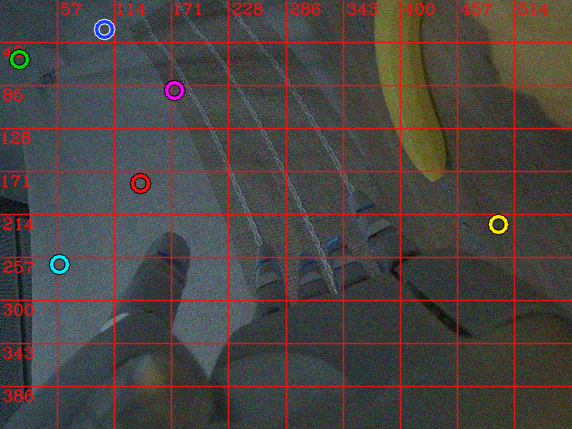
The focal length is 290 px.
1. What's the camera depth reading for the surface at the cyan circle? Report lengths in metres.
0.686
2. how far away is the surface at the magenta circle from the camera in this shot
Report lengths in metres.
0.769
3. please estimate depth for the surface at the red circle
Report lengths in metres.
0.707
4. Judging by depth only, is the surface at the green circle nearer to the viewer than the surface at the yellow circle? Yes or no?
no
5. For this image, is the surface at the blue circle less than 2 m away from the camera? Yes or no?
yes
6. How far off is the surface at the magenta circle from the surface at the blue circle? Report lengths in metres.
0.405
